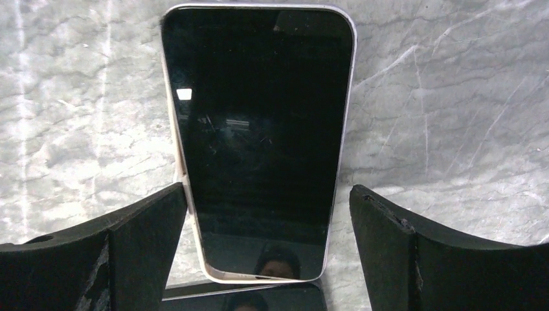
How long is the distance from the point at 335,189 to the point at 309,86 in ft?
0.190

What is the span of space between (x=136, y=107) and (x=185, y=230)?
79mm

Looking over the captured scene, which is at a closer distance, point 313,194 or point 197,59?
point 197,59

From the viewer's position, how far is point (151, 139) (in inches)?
5.56

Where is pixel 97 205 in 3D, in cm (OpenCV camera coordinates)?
(-10.5, 2.9, 16.0)

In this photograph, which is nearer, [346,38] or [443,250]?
[443,250]

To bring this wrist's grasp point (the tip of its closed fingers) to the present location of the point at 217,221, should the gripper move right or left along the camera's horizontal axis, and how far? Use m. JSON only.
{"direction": "left", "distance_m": 0.029}

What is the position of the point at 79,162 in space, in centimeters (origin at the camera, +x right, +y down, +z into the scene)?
(-10.5, 0.5, 14.7)

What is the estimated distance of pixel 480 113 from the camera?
13.7 centimetres

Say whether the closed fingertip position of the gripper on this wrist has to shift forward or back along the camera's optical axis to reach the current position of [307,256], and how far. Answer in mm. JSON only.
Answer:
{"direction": "forward", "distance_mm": 21}

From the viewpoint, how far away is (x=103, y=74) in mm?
125

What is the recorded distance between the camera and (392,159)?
0.487 feet

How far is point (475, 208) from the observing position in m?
0.166

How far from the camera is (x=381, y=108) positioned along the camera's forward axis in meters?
0.135

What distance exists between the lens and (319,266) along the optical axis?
0.174 metres

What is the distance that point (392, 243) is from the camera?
92 mm

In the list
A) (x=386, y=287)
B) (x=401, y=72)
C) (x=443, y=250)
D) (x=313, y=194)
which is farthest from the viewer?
(x=313, y=194)

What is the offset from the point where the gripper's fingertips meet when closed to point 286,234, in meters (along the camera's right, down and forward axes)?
(0.010, 0.028, 0.012)

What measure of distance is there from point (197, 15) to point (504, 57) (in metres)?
0.135

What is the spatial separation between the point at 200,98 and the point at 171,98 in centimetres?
1.5

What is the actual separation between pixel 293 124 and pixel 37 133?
12.7cm

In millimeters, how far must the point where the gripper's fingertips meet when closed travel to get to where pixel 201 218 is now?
42

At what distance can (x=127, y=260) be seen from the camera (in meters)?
0.091

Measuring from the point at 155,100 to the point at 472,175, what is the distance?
0.562 ft

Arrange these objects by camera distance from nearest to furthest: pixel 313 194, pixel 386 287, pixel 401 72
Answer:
pixel 386 287 → pixel 401 72 → pixel 313 194

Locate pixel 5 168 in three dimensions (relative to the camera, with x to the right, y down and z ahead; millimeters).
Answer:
(-146, 8, 148)

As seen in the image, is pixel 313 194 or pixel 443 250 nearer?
pixel 443 250
